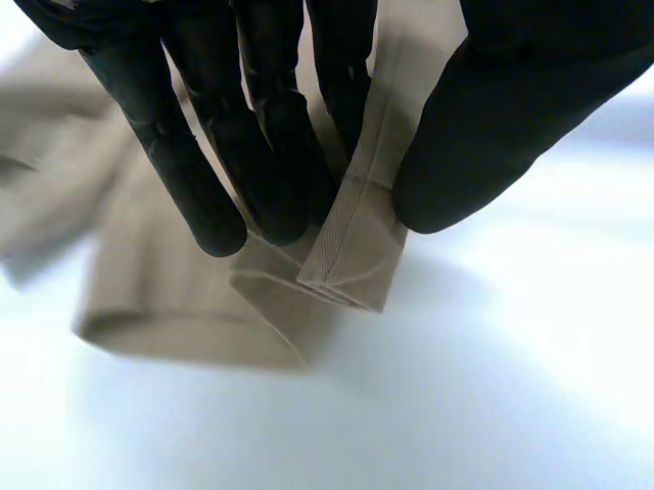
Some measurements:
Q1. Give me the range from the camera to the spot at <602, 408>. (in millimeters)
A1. Its depth is about 204 millimeters.

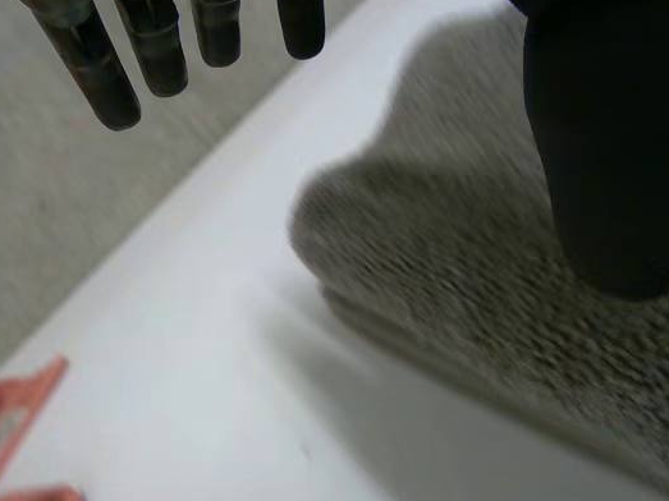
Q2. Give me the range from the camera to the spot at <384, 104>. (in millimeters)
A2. Its depth is about 395 millimeters.

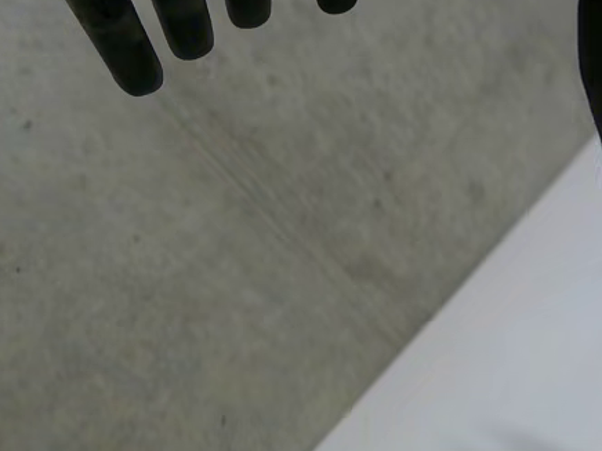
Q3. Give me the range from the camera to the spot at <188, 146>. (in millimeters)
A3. Its depth is about 648 millimeters.

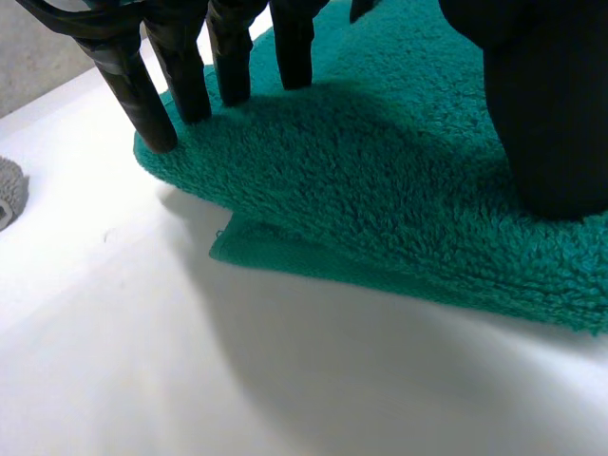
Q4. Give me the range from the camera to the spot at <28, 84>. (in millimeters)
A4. Its depth is about 562 millimeters.

